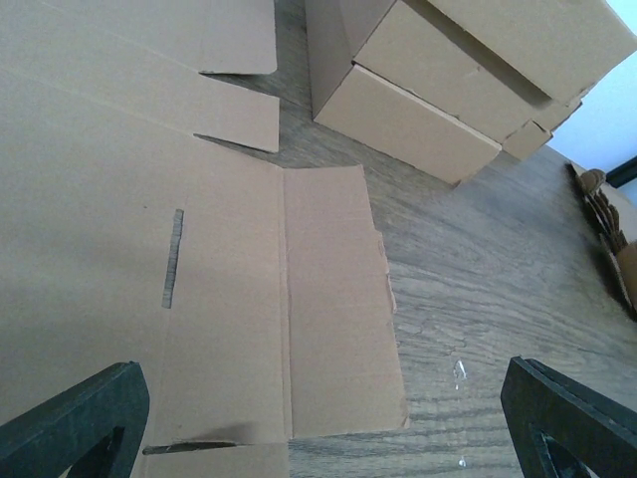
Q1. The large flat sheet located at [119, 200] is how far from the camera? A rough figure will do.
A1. 0.20 m

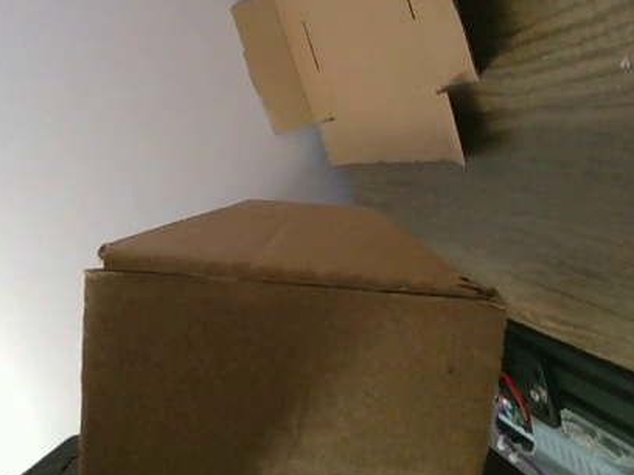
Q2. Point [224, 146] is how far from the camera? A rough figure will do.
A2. 0.81 m

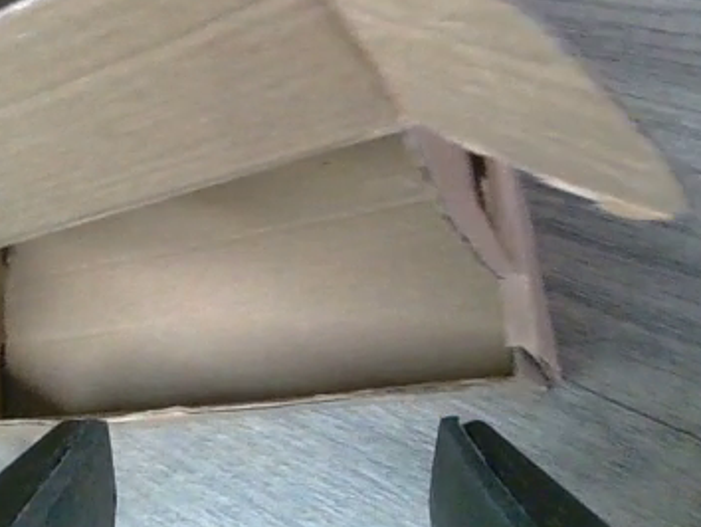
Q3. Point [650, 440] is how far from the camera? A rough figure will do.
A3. 0.19 m

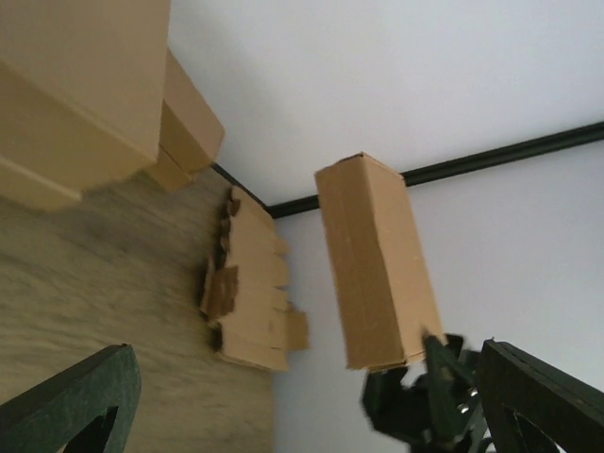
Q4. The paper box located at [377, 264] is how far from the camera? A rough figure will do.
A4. 0.30 m

